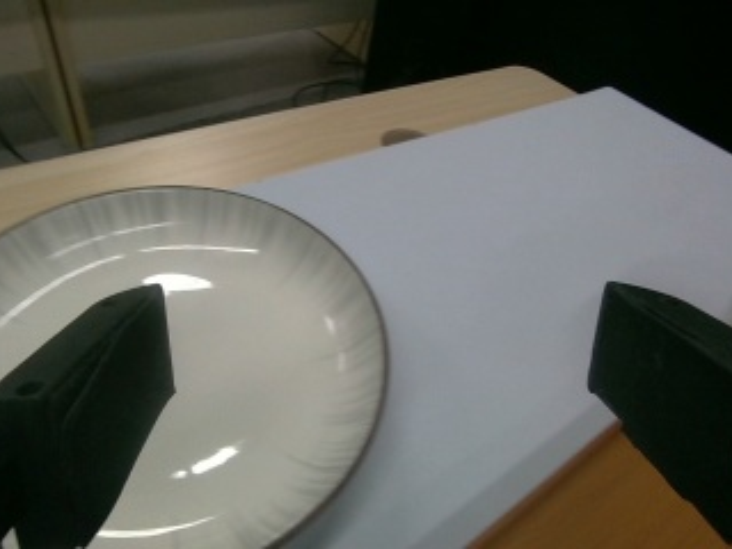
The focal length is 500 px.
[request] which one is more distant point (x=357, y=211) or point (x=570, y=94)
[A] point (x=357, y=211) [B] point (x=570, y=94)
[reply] B
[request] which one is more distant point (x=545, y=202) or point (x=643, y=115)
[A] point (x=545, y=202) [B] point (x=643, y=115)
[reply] B
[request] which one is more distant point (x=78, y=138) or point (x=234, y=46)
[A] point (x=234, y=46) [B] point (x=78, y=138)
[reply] A
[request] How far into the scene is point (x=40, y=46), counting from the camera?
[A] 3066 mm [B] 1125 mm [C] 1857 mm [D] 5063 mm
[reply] B
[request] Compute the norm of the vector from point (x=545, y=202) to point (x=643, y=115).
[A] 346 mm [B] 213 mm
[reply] B
